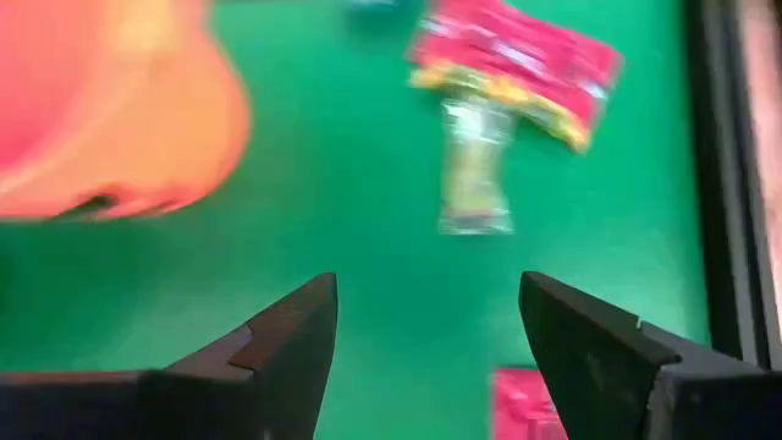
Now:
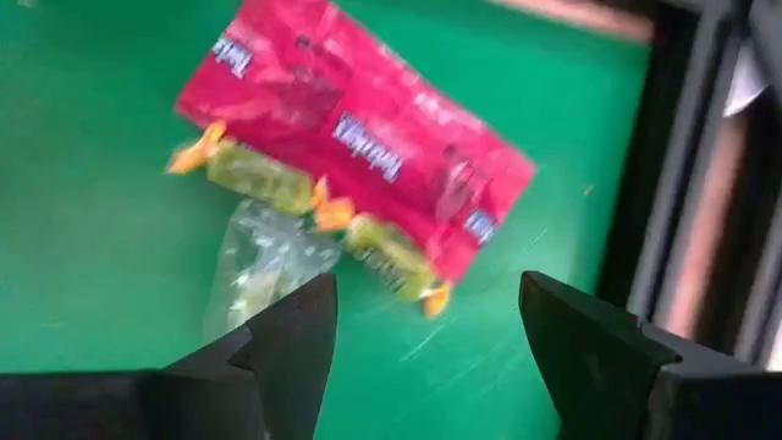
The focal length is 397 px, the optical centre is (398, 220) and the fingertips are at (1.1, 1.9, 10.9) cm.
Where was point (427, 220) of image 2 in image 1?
[560, 91]
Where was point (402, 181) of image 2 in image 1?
[539, 71]
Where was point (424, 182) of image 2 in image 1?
[552, 70]
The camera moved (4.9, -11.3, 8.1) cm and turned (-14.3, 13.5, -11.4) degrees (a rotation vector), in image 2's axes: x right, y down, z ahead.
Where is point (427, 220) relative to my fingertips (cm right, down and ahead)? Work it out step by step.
Same point in image 1: (560, 91)
Lens distortion: small
Without the rotation = (560, 91) rotated by (14.3, -13.5, 11.4) degrees = (502, 13)
Parallax in y = 13 - 220 = -207 px
Pixels from centre = 13 - 220 = -207 px
Depth = (focal length * move down - pixels from centre * move ahead) / parallax = (397 * (-11.3) - (-207) * 8.1) / (-207) = (-4486.1 - (-1676.7)) / (-207) = -2809.4 / (-207) = 13.6 cm
Right of the camera = (x - centre x) * depth / focal length = (427 - 398) * 13.6 / 397 = 1.0 cm
Down from the camera = (y - centre y) * depth / focal length = (220 - 220) * 13.6 / 397 = 0.0 cm
From the fingertips = (right, down, depth) - fingertips = (1.0, 0.0, 13.6) - (1.1, 1.9, 10.9) = (-0.1, -1.9, 2.7) cm
If I closed now, would that point be between the fingertips? no
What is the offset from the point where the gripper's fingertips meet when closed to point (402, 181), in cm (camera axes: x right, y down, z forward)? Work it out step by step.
Same point in image 1: (539, 71)
Lens distortion: small
Without the rotation = (539, 71) rotated by (14.3, -13.5, 11.4) degrees = (489, -16)
Parallax in y = -16 - 181 = -197 px
Pixels from centre = -16 - 220 = -236 px
Depth = (focal length * move down - pixels from centre * move ahead) / parallax = (397 * (-11.3) - (-236) * 8.1) / (-197) = (-4486.1 - (-1911.6)) / (-197) = -2574.5 / (-197) = 13.1 cm
Right of the camera = (x - centre x) * depth / focal length = (402 - 398) * 13.1 / 397 = 0.1 cm
Down from the camera = (y - centre y) * depth / focal length = (181 - 220) * 13.1 / 397 = -1.3 cm
From the fingertips = (right, down, depth) - fingertips = (0.1, -1.3, 13.1) - (1.1, 1.9, 10.9) = (-1.0, -3.2, 2.2) cm
If I closed now, would that point be between the fingertips? no
